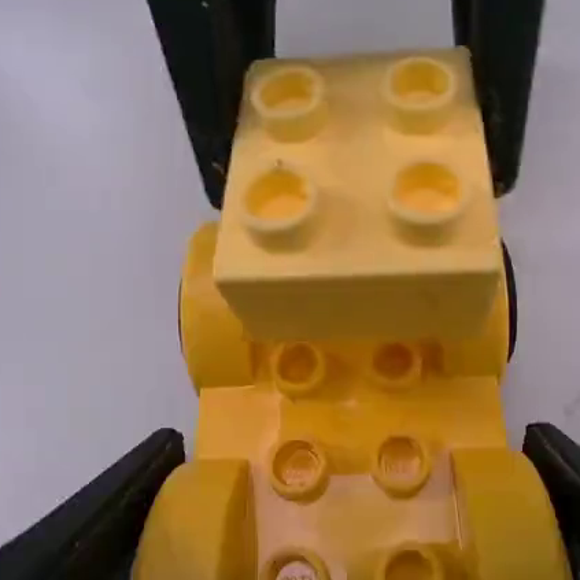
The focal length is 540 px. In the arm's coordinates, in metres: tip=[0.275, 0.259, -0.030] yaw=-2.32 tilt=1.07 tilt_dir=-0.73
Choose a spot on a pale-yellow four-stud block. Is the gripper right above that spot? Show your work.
Pale-yellow four-stud block: pixel (355, 302)
Spot straight below the gripper: (357, 457)
Offset right in the image ≈ 0.001 m
Offset up in the image ≈ 0.006 m
Image right, in the arm's axes = (cos(yaw), sin(yaw)) = (cos(-2.32), sin(-2.32)) = (-0.681, -0.732)
Image up, in the arm's axes = (-sin(yaw), cos(yaw)) = (0.732, -0.681)
Move = offset right * image right + offset up * image up = 0.001 * (-0.681, -0.732) + 0.006 * (0.732, -0.681) = (0.004, -0.005) m
New position = tip + move = (0.275, 0.259) + (0.004, -0.005) = (0.279, 0.254) m
Length of the move = sqrt(0.004^2 + (-0.005)^2) = 0.006 m
Lined up (within 0.02 m)? 0.006 < 0.02, so yes
